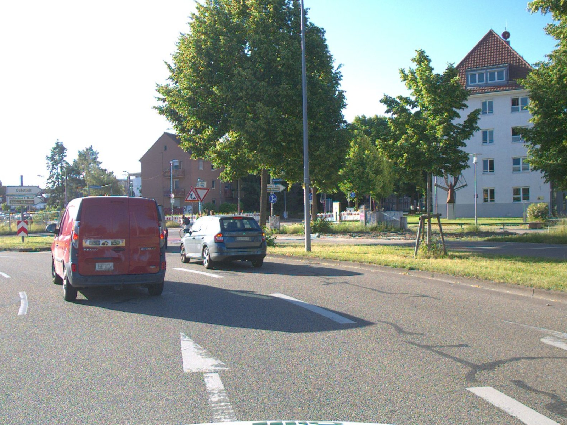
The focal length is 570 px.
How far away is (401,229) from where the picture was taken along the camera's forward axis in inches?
1271

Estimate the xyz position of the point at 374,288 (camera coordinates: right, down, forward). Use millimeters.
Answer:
(1741, 1391, 11090)

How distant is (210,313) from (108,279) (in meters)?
1.94

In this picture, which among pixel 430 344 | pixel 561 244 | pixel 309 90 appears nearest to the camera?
pixel 430 344

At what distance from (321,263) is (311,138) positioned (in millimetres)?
9716

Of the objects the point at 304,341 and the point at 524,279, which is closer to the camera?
the point at 304,341

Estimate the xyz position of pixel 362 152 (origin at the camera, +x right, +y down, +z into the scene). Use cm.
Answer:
(998, -718, 7238)

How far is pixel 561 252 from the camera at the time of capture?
1705 centimetres

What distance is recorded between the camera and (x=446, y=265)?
13.8 m

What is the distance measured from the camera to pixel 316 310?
877 cm

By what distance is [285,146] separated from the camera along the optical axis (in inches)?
892

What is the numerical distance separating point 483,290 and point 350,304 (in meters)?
3.08

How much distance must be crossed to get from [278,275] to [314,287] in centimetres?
224

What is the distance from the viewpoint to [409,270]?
14.2 m

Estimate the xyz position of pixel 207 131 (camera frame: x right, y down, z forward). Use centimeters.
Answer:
(-309, -315, 2314)

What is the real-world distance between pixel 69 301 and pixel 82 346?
129 inches

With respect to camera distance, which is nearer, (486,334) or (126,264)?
(486,334)

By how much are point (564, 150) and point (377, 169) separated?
5385 centimetres

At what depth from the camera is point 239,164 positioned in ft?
90.2

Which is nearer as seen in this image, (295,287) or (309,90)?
(295,287)

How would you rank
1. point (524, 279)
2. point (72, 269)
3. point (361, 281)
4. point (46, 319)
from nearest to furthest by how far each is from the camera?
point (46, 319)
point (72, 269)
point (524, 279)
point (361, 281)

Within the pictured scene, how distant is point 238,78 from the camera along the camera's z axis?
21.5m

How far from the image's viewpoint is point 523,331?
286 inches
